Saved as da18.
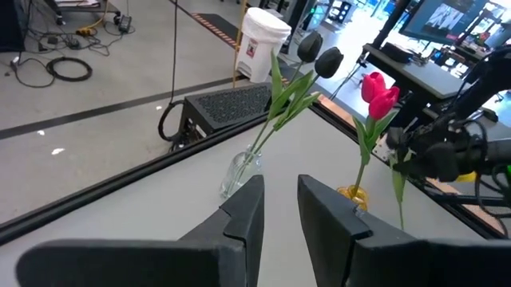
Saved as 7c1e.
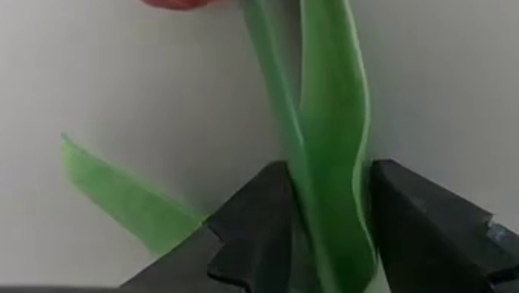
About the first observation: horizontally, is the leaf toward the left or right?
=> right
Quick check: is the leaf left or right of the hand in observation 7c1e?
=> left
